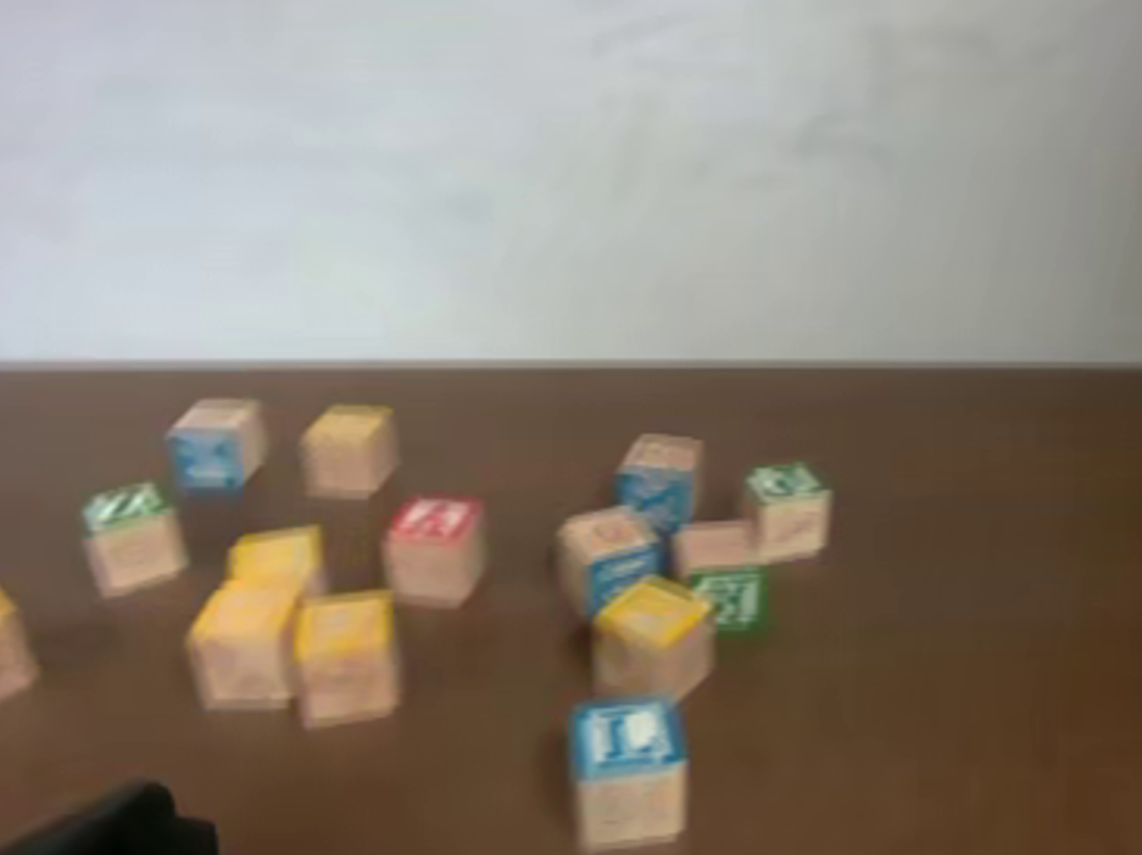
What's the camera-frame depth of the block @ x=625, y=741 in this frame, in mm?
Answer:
around 303 millimeters
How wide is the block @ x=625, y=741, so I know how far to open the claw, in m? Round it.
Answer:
around 0.03 meters
